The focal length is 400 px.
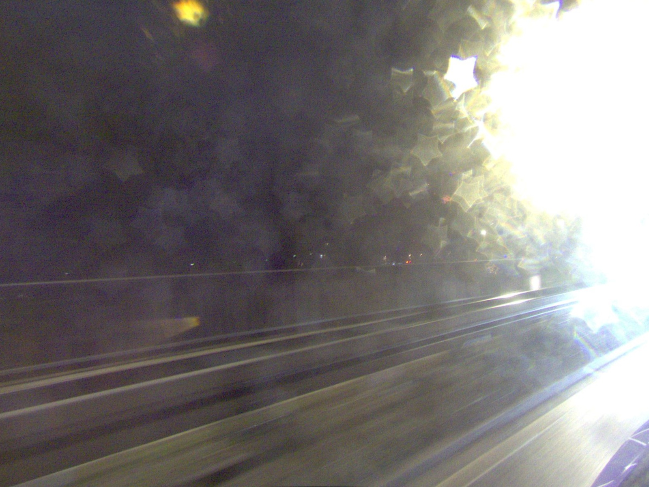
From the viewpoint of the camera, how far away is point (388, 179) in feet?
48.5

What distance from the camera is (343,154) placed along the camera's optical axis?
49.5ft

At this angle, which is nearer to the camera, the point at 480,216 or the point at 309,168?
the point at 480,216

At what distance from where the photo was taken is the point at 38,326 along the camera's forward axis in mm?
18939

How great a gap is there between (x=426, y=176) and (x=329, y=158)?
4.49 meters

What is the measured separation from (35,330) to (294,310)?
44.9ft

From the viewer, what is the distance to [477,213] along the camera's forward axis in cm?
1094

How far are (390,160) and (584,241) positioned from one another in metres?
39.7

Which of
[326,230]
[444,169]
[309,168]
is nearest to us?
[444,169]

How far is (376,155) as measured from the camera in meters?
15.4

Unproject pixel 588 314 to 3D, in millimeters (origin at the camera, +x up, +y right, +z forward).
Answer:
(-1161, 4512, 6957)

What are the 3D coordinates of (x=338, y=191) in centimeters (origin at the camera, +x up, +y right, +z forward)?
(189, 52, 1519)

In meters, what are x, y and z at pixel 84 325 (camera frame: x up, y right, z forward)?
(-4.31, -13.07, 21.83)

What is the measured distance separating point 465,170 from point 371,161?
5.89 meters

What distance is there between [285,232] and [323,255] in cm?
266

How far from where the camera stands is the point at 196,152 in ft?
228

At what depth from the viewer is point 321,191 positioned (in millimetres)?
15662

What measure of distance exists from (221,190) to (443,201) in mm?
35052

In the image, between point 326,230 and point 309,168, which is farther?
point 326,230

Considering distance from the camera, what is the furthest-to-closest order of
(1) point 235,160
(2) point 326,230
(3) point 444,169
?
(1) point 235,160 → (2) point 326,230 → (3) point 444,169

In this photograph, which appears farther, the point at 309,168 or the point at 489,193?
the point at 309,168

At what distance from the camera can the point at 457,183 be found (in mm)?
10096

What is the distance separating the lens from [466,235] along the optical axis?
1146cm
